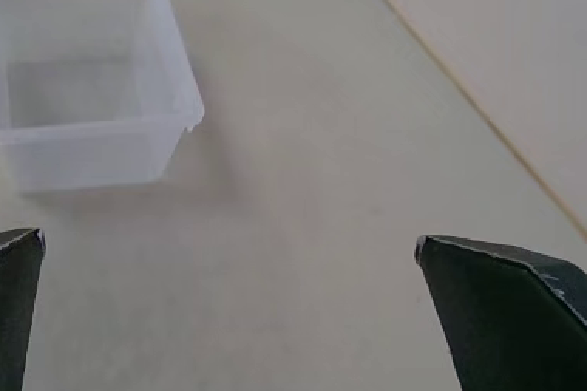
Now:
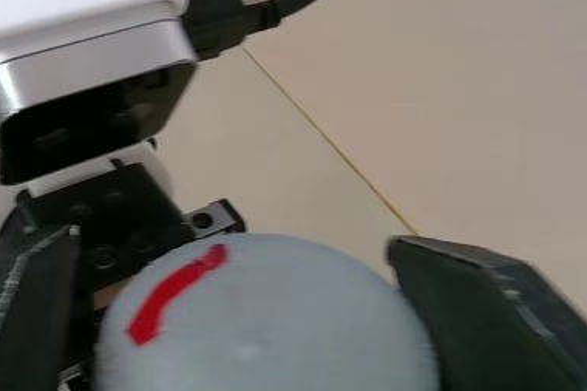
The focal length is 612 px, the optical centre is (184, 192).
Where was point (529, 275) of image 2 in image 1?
on the gripper
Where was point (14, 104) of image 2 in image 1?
out of view
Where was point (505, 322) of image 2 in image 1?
on the gripper
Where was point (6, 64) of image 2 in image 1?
out of view
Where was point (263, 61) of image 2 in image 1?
out of view
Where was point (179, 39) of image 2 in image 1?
out of view
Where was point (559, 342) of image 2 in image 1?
on the gripper
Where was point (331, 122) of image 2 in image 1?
out of view
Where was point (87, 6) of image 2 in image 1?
out of view
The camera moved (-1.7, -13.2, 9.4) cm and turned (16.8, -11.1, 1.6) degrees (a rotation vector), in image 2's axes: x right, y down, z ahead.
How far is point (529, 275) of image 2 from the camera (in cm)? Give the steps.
Same point in image 1: it moves with the camera, so can't triangulate
Depth by eye ≈ 7.3 cm
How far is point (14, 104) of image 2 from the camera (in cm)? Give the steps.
Same point in image 1: out of view, so can't triangulate
Depth by eye ≈ 10.6 cm
